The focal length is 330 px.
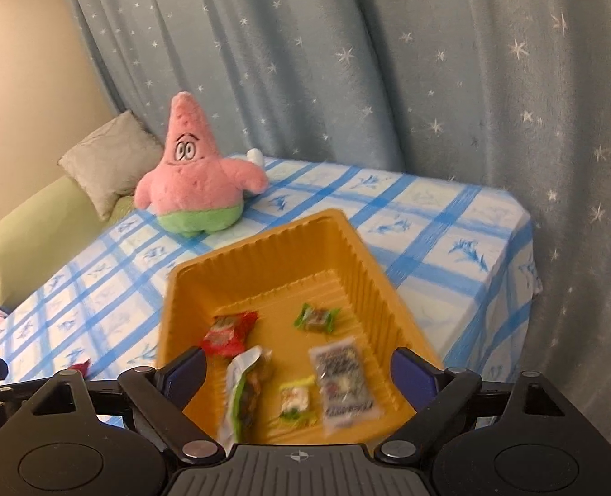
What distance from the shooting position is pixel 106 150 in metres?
1.28

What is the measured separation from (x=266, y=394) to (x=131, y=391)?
22.8 cm

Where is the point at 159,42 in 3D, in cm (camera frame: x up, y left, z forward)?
(69.4, 47.8, 89.9)

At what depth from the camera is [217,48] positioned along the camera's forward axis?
29.51 inches

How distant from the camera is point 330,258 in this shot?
0.40 metres

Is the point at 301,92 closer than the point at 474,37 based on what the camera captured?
No

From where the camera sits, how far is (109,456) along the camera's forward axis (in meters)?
0.05

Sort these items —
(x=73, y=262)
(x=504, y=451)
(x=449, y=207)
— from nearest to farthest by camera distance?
(x=504, y=451)
(x=449, y=207)
(x=73, y=262)

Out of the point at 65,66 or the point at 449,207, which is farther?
the point at 65,66

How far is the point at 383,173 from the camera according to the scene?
59.3 centimetres

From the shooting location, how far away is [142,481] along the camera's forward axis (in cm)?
4.1

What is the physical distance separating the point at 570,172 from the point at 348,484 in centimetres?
53.0

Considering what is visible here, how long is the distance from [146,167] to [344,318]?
4.308 feet

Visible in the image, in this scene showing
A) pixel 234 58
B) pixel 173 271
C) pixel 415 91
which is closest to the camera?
pixel 173 271

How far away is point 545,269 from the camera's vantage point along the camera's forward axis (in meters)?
0.49

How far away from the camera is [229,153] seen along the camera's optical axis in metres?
1.04

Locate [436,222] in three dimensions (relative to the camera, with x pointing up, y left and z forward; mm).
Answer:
(36, -175, 430)

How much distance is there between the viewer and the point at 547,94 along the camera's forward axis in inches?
13.47

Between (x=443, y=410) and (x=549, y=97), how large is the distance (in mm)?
480

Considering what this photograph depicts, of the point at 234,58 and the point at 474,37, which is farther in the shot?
the point at 234,58

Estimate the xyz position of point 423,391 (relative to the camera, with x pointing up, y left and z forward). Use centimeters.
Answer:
(-4.5, -3.8, 9.7)

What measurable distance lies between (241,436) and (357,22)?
58.8 cm

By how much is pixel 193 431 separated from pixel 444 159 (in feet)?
2.07
